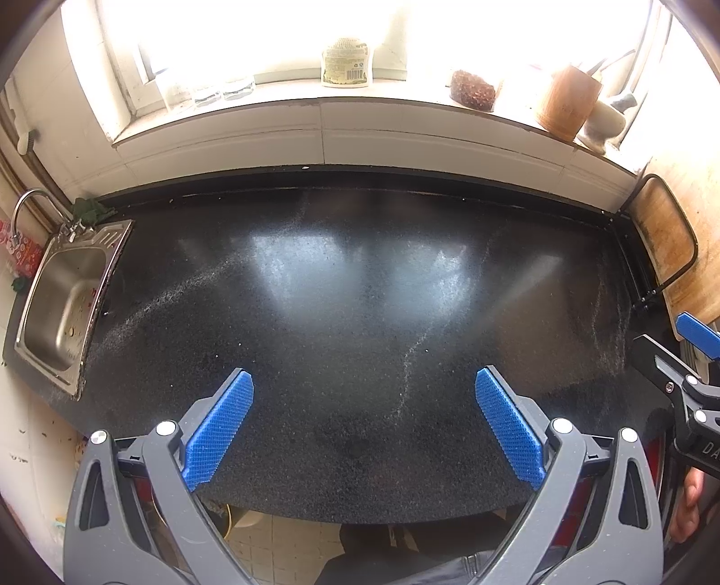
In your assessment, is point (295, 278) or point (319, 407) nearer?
point (319, 407)

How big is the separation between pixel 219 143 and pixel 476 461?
615 millimetres

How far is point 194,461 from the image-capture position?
0.061 metres

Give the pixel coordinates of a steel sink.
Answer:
[63, 301]

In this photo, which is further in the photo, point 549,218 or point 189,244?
point 549,218

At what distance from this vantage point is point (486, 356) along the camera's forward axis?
33.5cm

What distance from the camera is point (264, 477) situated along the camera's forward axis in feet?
0.858

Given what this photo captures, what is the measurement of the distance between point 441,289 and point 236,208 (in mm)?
374

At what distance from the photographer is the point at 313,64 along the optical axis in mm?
332

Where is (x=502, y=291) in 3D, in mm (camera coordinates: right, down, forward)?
(216, -2, 380)

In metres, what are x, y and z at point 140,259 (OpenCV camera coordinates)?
(-0.412, -0.063, 0.397)

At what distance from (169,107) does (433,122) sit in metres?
0.460

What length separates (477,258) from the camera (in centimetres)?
40.5

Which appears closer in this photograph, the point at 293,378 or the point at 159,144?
the point at 293,378

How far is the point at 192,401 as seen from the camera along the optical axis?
297 millimetres

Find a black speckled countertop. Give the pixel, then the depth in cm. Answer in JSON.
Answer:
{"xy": [360, 292], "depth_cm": 37.4}

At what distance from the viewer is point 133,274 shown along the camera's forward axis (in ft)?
1.255

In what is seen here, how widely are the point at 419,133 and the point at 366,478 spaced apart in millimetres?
483

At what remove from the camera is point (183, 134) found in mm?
353
